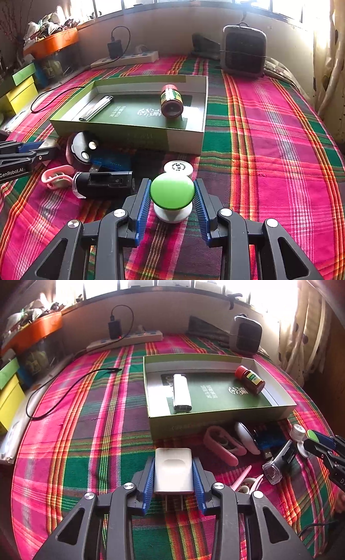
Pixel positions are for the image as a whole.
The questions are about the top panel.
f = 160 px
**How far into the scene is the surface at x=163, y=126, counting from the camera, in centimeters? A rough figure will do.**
~22 cm

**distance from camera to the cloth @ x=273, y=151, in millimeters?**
~174 mm

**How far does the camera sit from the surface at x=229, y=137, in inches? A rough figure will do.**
~8 in

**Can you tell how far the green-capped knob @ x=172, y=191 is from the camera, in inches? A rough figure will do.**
~4 in

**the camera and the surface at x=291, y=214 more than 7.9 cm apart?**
Yes

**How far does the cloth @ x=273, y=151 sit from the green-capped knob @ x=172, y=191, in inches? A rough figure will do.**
~6 in

